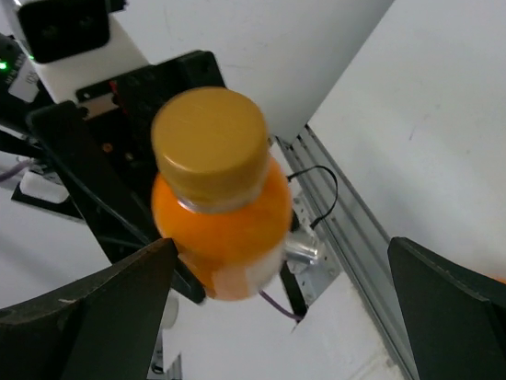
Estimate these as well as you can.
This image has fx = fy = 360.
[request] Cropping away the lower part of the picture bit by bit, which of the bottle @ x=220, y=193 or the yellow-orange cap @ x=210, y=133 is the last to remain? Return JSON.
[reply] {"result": "the yellow-orange cap"}
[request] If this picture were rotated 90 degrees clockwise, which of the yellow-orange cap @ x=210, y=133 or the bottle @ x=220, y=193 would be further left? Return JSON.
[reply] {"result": "the bottle"}
